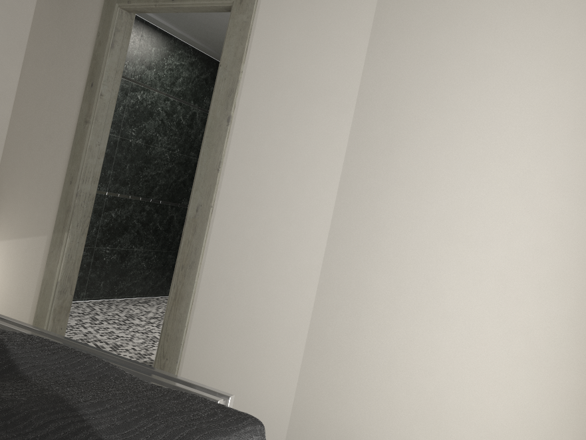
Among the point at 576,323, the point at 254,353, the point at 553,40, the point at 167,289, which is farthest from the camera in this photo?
the point at 167,289

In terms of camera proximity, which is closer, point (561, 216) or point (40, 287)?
point (561, 216)

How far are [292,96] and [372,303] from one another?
1264mm

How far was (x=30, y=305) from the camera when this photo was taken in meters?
4.56

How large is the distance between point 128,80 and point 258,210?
126 inches

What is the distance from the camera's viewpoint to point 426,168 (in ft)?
9.31

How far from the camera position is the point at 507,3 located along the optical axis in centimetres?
267

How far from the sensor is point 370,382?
9.51 ft

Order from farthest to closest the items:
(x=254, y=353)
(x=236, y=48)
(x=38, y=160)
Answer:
(x=38, y=160), (x=236, y=48), (x=254, y=353)

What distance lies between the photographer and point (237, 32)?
11.7 feet

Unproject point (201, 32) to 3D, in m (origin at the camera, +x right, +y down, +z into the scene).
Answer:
(-0.90, -1.88, 6.08)

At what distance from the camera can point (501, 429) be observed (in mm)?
2459

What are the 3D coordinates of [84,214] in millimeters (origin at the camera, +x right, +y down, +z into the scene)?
(-1454, -44, 4436)

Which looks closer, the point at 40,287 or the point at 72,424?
the point at 72,424

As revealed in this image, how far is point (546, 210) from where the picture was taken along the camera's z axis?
96.0 inches

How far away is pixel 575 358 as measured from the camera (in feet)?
7.52

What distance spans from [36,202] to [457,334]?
340 cm

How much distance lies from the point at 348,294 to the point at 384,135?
86 centimetres

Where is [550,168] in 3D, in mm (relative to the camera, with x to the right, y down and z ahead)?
(1142, -232, 2448)

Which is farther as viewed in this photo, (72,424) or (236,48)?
(236,48)

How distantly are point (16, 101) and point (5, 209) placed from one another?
0.86 meters

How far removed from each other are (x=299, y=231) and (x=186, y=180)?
3.94 metres

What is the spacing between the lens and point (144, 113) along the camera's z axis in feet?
20.4
